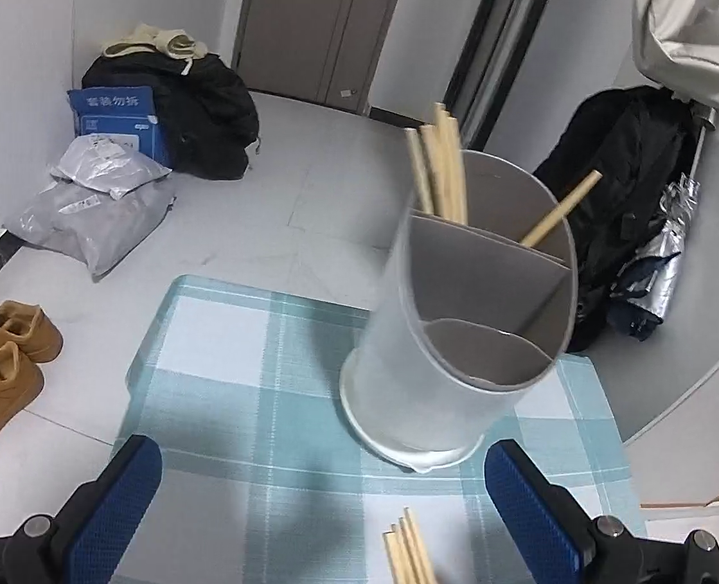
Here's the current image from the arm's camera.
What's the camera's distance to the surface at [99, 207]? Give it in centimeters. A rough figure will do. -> 80cm
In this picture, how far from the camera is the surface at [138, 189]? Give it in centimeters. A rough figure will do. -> 90cm
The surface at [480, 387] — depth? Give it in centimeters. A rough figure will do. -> 18cm
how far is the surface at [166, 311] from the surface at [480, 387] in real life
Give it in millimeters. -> 234mm
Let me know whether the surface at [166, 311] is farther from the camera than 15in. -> No
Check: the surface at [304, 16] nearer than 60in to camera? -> No
